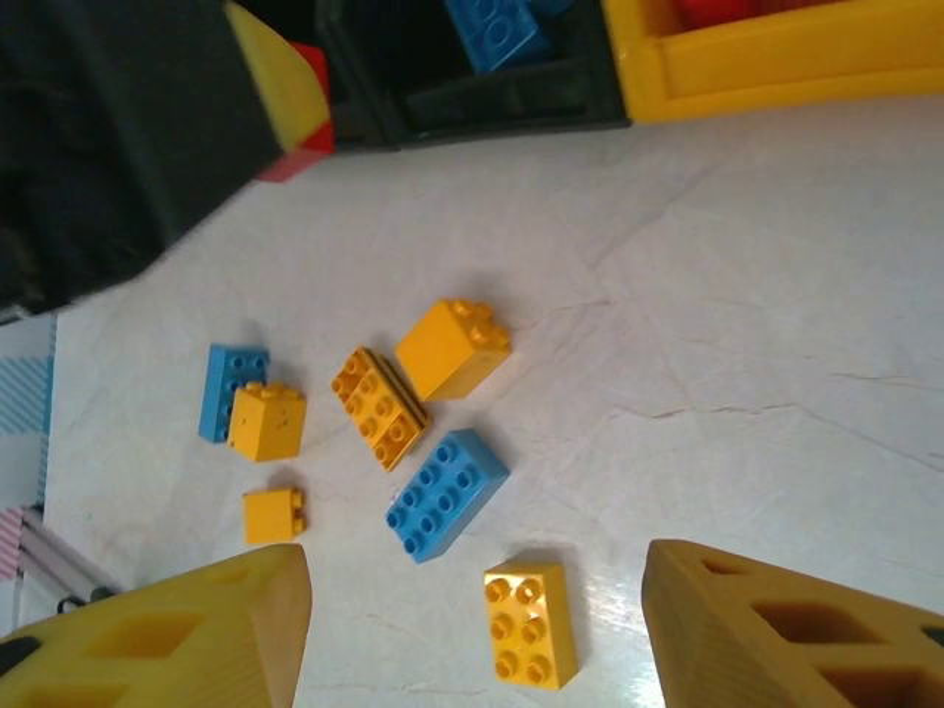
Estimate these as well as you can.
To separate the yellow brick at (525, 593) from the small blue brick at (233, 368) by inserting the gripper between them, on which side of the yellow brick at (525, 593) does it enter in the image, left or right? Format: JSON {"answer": "left"}
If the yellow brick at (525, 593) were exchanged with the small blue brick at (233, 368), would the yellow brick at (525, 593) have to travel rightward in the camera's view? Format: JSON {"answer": "no"}
